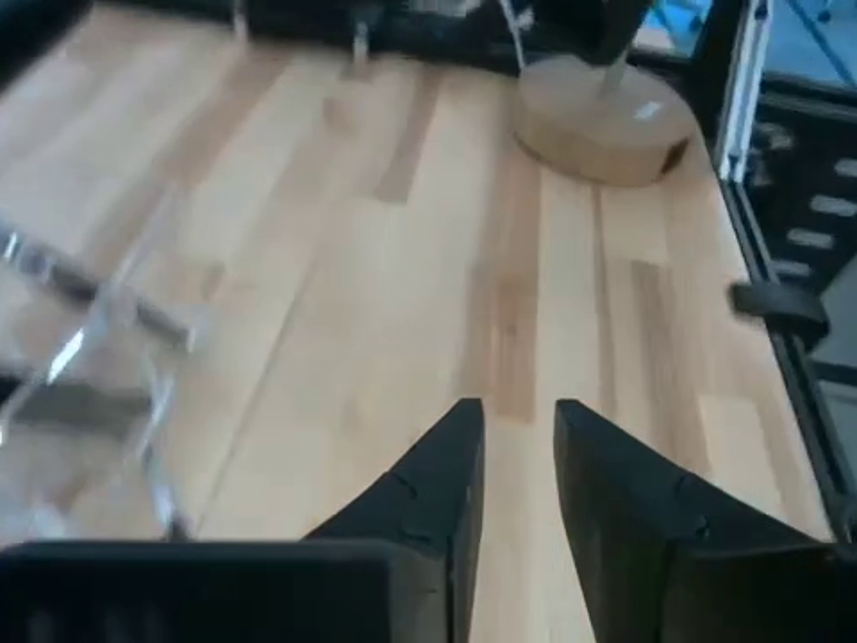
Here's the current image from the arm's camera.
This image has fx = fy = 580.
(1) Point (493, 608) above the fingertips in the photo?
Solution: no
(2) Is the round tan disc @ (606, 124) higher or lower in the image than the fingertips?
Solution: higher
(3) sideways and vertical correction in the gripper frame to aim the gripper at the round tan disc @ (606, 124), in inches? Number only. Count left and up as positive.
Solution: [-3.6, 2.0]
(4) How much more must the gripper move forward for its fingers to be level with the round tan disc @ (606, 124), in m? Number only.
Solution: 0.366
